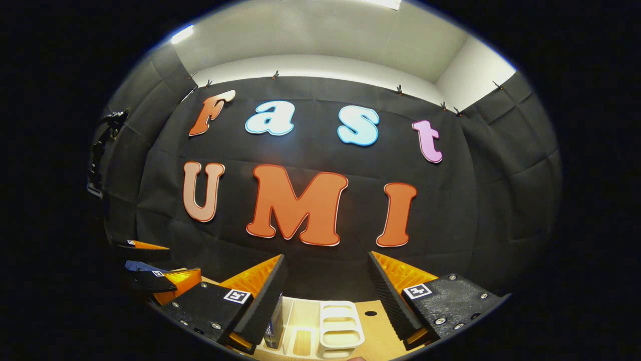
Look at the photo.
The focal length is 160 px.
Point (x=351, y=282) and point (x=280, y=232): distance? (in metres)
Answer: Around 0.399 metres, point to point.
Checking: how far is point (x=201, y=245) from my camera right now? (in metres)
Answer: I'd say 0.525 metres.
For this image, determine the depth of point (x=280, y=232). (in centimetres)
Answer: 56.1 centimetres, roughly.
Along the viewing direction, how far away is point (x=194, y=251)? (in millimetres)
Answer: Somewhere near 501 millimetres.
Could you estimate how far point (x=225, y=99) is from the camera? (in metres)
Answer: Depth: 0.650 metres.
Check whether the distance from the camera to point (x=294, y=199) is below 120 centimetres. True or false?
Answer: true
